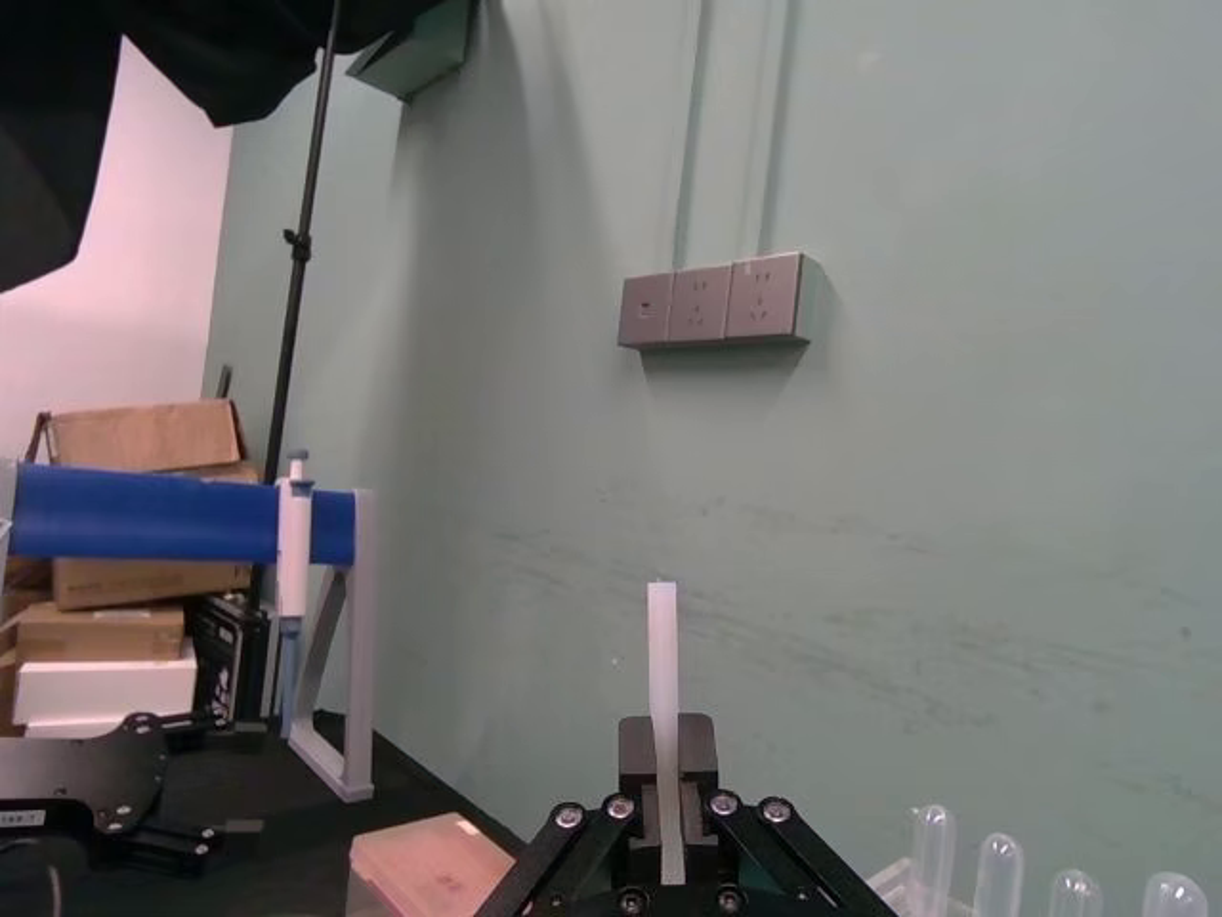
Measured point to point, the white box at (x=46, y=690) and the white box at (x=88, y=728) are 11.0 cm apart.
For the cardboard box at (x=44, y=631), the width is 10.4 cm.
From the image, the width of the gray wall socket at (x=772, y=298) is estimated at 9.2 cm.
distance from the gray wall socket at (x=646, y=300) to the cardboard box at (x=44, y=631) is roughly 145.7 cm
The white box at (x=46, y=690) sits 147.7 cm from the camera.
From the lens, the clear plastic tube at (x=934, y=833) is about 26.3 cm away.
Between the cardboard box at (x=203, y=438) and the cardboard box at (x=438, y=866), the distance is 152.1 cm.
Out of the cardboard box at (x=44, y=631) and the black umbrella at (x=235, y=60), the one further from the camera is the cardboard box.
